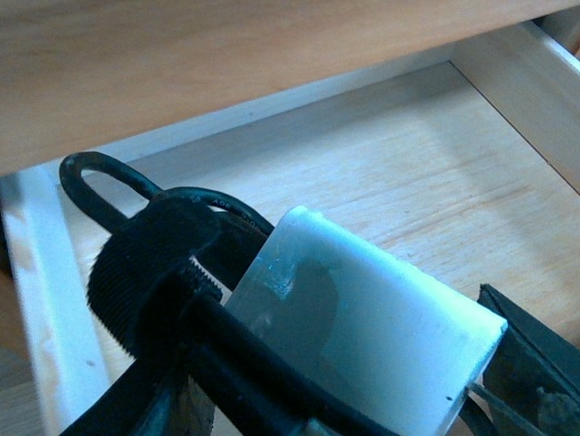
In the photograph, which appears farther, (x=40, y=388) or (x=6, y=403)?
(x=6, y=403)

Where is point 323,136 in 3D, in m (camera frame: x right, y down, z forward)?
(0.025, -0.061, 0.336)

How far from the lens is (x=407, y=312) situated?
76 mm

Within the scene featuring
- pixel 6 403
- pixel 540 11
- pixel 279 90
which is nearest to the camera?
pixel 279 90

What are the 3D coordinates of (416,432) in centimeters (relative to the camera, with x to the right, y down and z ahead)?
(2.0, 3.4, 7.0)

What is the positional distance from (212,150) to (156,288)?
25.7 centimetres

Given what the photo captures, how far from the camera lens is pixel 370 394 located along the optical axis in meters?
0.073

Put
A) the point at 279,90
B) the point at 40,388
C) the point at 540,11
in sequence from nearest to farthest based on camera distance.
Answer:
the point at 40,388 < the point at 279,90 < the point at 540,11

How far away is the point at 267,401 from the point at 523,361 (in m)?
0.045

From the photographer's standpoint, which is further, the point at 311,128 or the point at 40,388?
the point at 311,128

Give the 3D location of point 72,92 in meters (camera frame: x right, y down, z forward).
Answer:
(-0.076, -0.044, 0.157)

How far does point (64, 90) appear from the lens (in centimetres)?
15.5

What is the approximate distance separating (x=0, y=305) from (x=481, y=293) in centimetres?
24.2

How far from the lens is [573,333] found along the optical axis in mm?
272

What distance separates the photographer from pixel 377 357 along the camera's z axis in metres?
0.074

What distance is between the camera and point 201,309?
7.3cm

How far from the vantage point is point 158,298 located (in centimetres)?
7.2

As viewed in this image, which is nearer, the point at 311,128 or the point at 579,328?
the point at 579,328

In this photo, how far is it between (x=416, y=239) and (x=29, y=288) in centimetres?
22.5

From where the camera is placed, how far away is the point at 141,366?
76mm

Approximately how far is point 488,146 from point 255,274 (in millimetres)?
317

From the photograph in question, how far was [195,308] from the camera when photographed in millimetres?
73

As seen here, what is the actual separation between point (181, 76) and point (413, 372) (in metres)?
0.142
